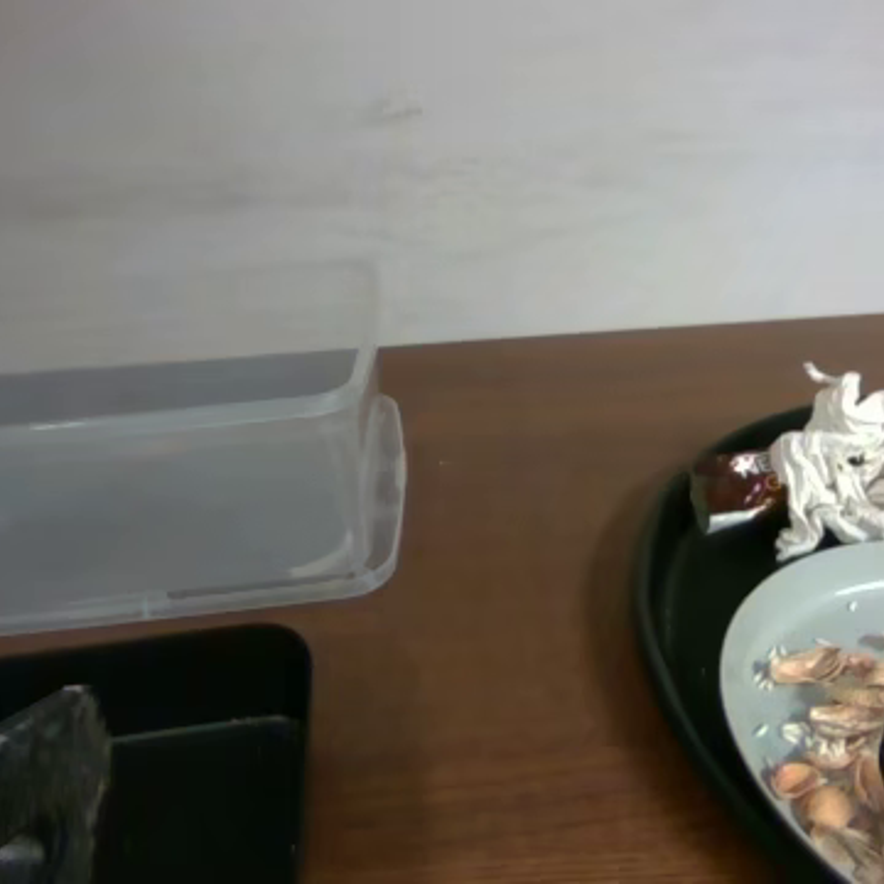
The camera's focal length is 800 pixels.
Moving sideways at a steady speed, the black tray seen at x=202, y=696 would exit the picture quickest by heading which way, right or left?
A. right B. left
B
Would you need to add to the black tray seen at x=202, y=696's x-coordinate to reach the centre's x?
A. no B. yes
B
